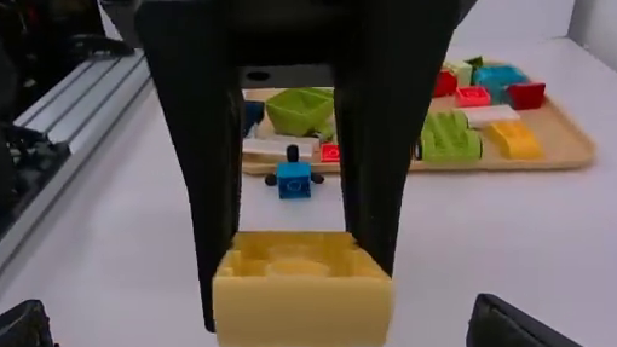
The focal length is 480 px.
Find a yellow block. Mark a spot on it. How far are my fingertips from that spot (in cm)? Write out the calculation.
Where the fingertips would meet: pixel (260, 324), depth ≈ 9.5 cm
Yellow block: pixel (304, 313), depth ≈ 8.4 cm
Ahead = object depth − fingertip depth = 8.4 − 9.5 = -1.1 cm
Right of the fingertips ≈ 0.8 cm
Down from the fingertips ≈ -0.6 cm
Total distance = √(ahead² + right² + down²) = √((-1.1)² + 0.8² + (-0.6)²) = 1.5 cm
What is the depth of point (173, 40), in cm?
10.1
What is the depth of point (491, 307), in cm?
8.6
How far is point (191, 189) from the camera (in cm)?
10.6
